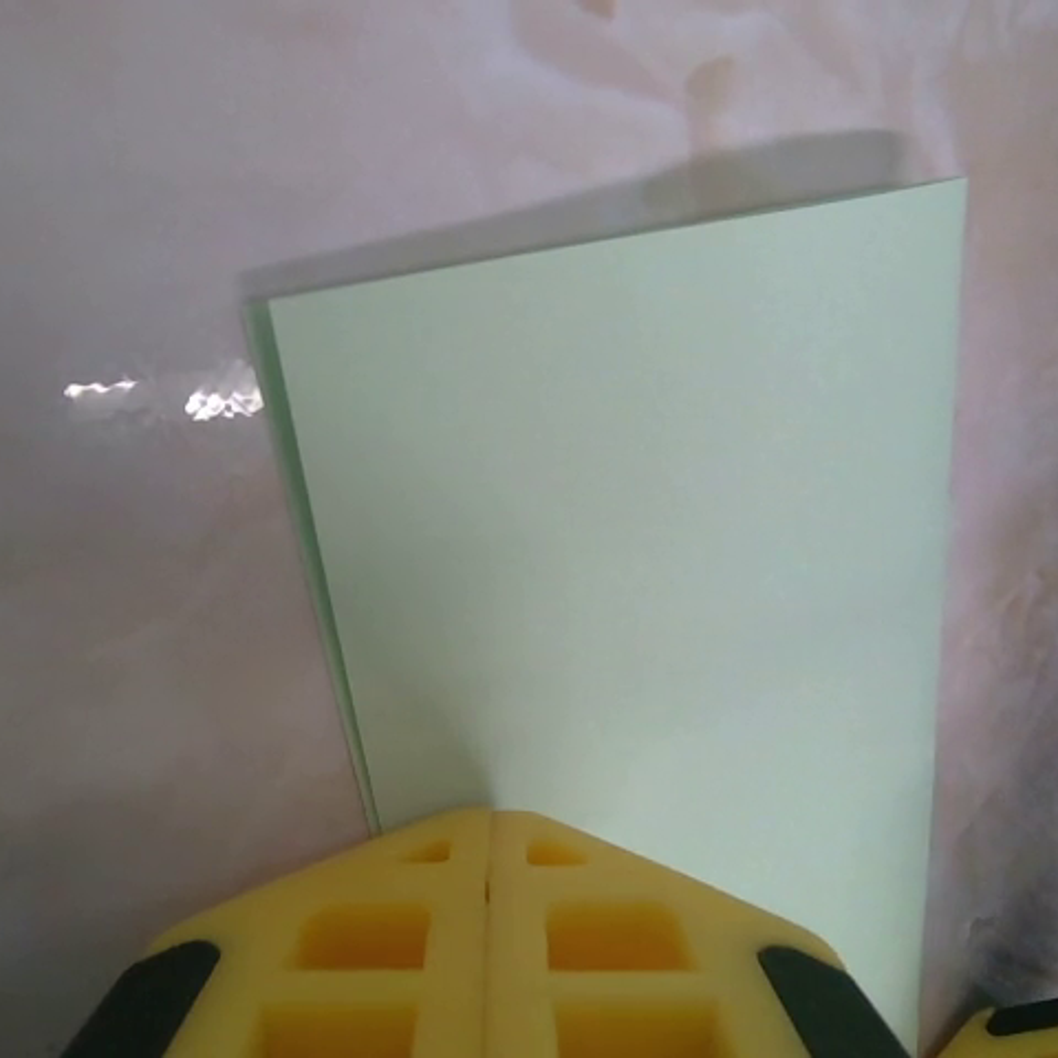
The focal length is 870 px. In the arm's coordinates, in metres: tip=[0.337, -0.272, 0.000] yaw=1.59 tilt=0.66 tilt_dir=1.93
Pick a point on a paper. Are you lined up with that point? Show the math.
Paper: pixel (622, 494)
Going straight down, the gripper lands at: (487, 852)
Offset right in the image ≈ 0.008 m
Offset up in the image ≈ 0.041 m
Image right, in the arm's axes = (cos(yaw), sin(yaw)) = (cos(1.59), sin(1.59)) = (-0.019, 1.000)
Image up, in the arm's axes = (-sin(yaw), cos(yaw)) = (-1.000, -0.019)
Move = offset right × image right + offset up × image up = 0.008 × (-0.019, 1.000) + 0.041 × (-1.000, -0.019) = (-0.041, 0.007) m
Target = tip + move = (0.337, -0.272) + (-0.041, 0.007) = (0.296, -0.265) m
Distance to move = √((-0.041)² + 0.007²) = 0.042 m
Lined up (within 0.02 m)? 0.042 ≥ 0.02, so no
